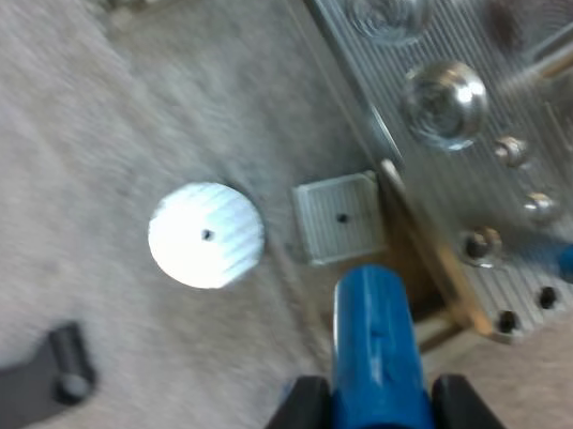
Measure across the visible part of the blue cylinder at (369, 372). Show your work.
Real span: about 1.5 cm
Endpoints: (333, 372), (422, 372)
Apparent span = 422 - 333 = 89 px
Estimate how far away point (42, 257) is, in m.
0.318
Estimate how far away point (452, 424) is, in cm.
8.7
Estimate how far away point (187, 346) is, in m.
0.329
